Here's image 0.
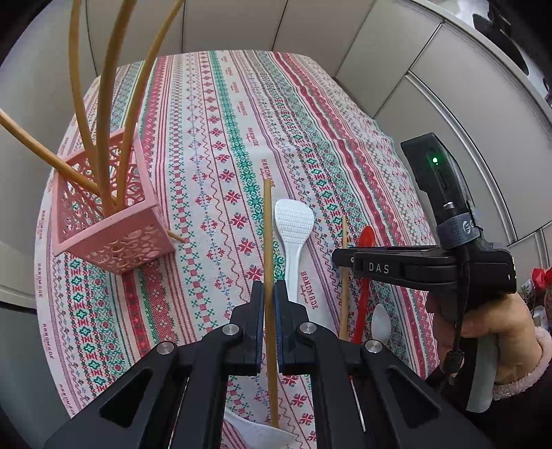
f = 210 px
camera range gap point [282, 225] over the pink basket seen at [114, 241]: 10.5 cm.
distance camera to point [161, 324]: 16.6 cm.
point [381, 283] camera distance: 23.6 cm.
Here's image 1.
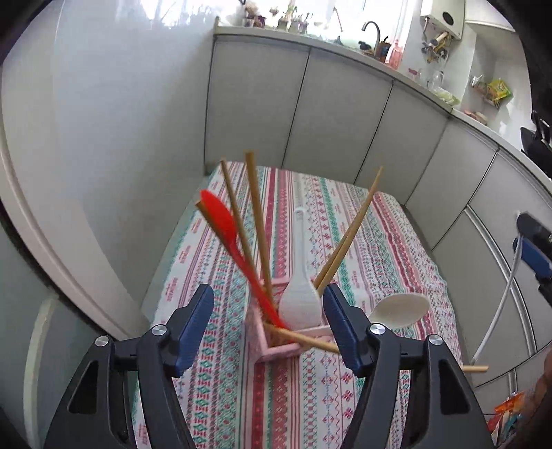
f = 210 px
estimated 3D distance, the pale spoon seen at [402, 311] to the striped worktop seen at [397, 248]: 37.0 cm.
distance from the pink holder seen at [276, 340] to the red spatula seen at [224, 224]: 12.9 cm.
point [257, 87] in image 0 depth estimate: 33.0 cm.
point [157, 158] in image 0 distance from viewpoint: 23.0 cm.
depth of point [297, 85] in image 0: 36.1 cm.
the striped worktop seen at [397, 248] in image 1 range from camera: 46.0 cm.
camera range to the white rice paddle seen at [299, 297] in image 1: 20.8 cm.
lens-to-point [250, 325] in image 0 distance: 8.4 cm.
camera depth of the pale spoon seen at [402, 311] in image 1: 15.1 cm.
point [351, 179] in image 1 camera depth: 105.6 cm.
